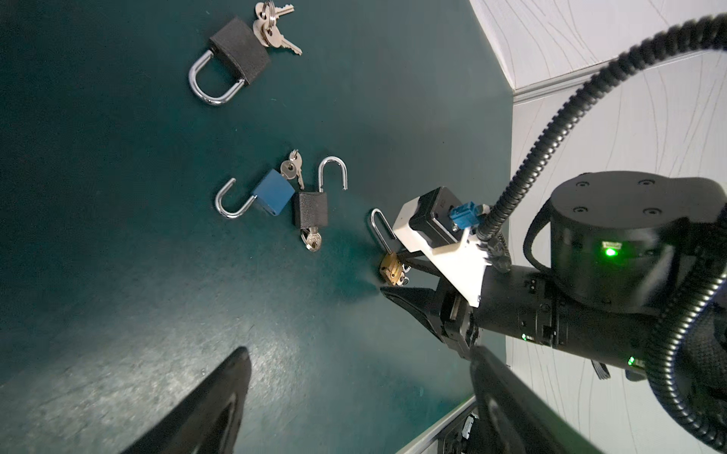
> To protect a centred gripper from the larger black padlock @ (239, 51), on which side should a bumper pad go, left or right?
left
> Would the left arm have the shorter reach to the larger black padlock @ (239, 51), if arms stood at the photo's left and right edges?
yes
